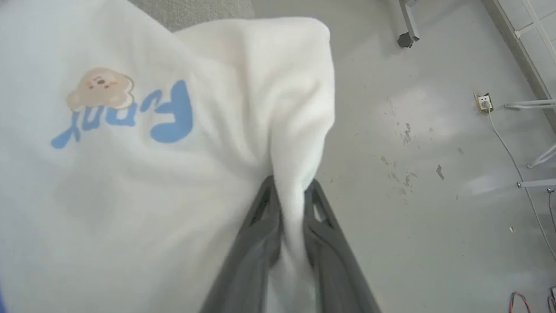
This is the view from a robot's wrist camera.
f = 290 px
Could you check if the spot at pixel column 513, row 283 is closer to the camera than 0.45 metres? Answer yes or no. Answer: No
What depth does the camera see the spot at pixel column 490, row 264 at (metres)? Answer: Estimated at 1.034 metres.
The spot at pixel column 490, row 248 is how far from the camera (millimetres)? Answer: It's about 1065 millimetres away.
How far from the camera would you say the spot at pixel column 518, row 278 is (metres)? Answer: I'd say 1.126 metres.
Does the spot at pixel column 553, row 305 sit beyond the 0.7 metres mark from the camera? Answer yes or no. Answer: Yes
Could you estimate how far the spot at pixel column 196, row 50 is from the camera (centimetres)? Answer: Estimated at 13.0 centimetres.
